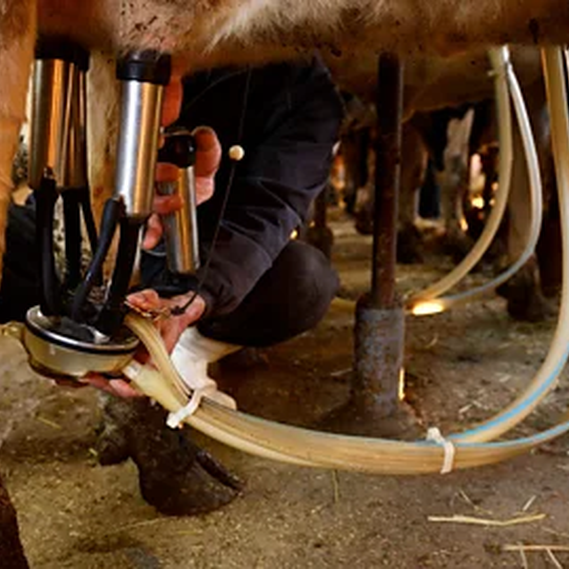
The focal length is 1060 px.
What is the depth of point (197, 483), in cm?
134.0
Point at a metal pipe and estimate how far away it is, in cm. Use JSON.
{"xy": [382, 270], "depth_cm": 154.5}
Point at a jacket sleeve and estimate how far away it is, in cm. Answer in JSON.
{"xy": [272, 188], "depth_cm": 145.4}
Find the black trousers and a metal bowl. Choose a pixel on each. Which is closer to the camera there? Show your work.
Black trousers: at (20, 289), depth ≈ 145.7 cm
Metal bowl: at (70, 350), depth ≈ 106.6 cm
Depths: 106.6 < 145.7
Answer: metal bowl
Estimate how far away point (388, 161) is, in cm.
150.3
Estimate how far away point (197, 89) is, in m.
1.52
